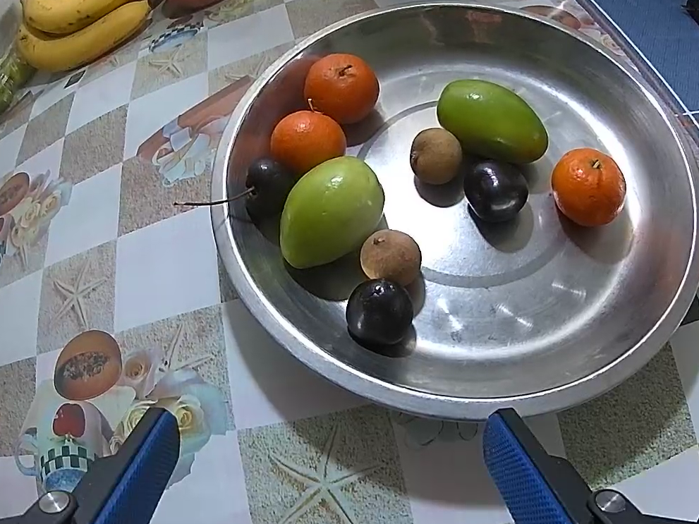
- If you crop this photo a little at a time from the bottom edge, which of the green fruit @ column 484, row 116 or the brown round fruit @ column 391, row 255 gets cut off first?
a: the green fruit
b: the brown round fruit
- b
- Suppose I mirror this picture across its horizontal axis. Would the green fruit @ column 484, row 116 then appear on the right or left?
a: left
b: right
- b
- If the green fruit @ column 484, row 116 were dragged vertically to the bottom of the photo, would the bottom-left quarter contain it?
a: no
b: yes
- a
